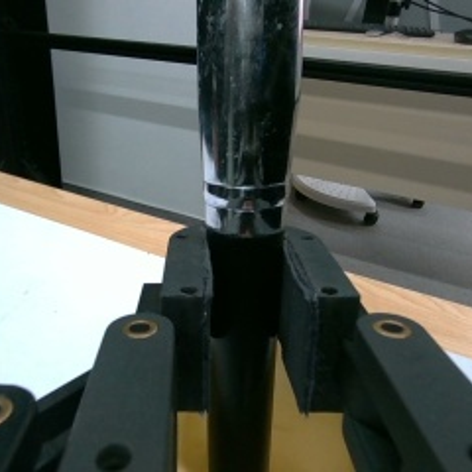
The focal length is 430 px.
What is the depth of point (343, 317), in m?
0.068
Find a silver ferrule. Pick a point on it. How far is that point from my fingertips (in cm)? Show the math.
Where the fingertips would meet: at (239, 260), depth ≈ 11.2 cm
Silver ferrule: at (248, 28), depth ≈ 7.3 cm
Forward = object depth − fingertip depth = 7.3 − 11.2 = -3.9 cm
Right of the fingertips ≈ -0.2 cm
Down from the fingertips ≈ -4.2 cm
Distance = √(forward² + right² + down²) = √((-3.9)² + (-0.2)² + (-4.2)²) = 5.7 cm
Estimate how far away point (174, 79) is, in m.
1.449
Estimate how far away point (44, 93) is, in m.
1.470
